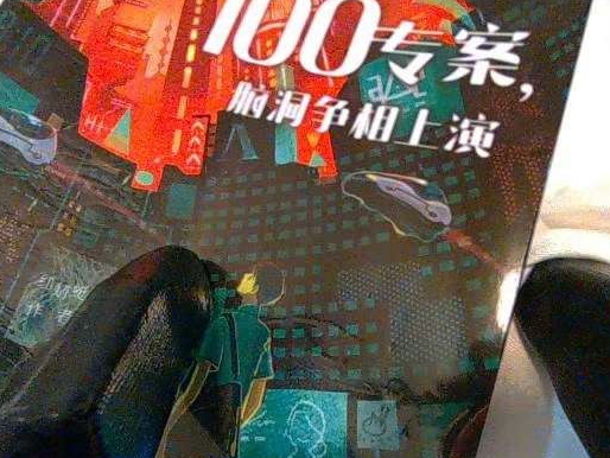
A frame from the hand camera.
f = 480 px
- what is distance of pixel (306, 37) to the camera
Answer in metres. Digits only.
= 0.115
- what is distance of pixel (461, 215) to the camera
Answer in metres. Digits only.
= 0.095
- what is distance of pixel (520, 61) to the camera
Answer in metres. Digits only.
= 0.101
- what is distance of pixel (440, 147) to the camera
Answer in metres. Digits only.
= 0.100
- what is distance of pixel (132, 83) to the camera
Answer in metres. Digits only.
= 0.122
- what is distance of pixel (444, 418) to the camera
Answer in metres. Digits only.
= 0.085
